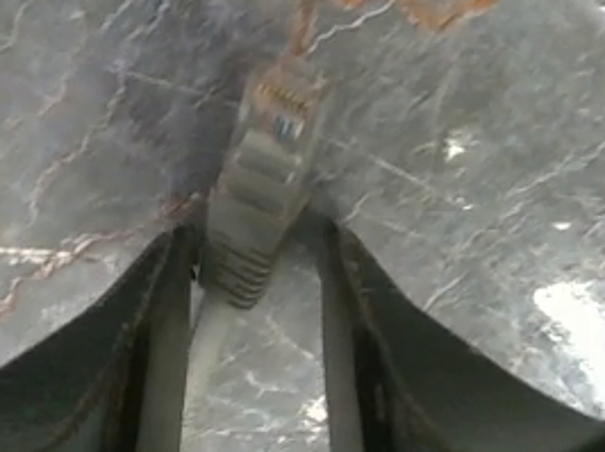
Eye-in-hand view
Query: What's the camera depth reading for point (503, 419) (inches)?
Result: Roughly 3.0 inches
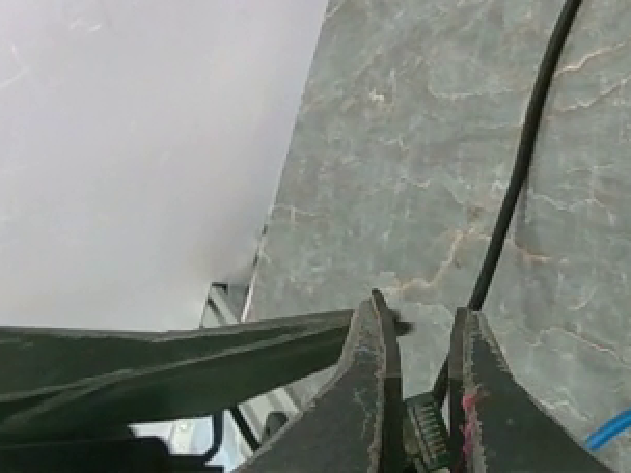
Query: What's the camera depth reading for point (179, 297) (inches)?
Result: Roughly 31.5 inches
